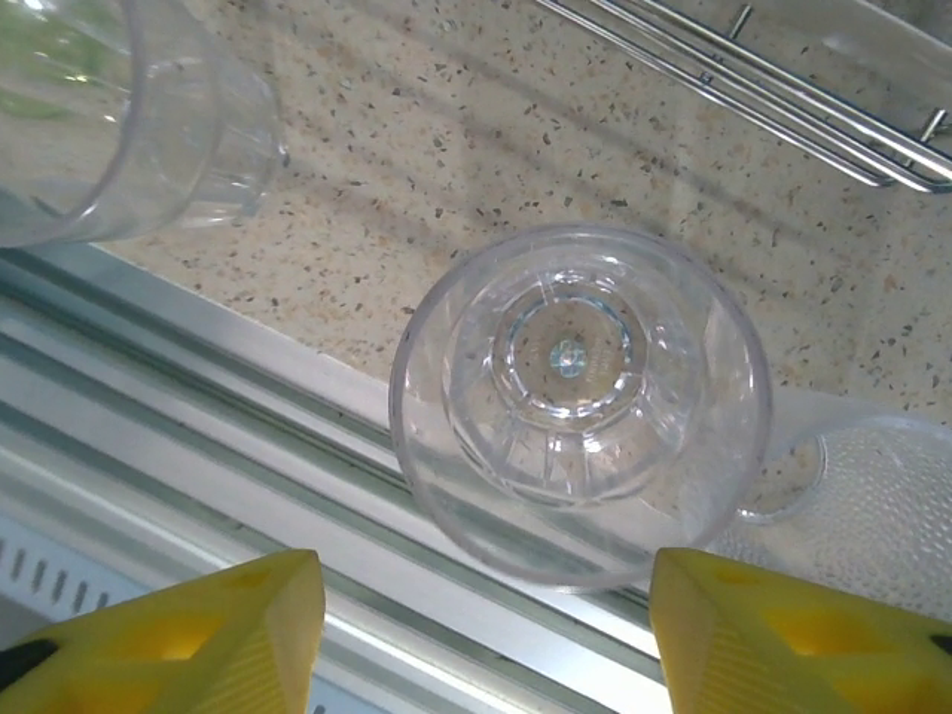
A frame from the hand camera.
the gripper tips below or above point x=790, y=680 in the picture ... above
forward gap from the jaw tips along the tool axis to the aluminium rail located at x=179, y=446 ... 13cm
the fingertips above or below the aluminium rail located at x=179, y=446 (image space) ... below
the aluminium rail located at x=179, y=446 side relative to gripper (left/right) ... left
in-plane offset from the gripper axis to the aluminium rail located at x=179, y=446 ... left by 13cm, down by 7cm
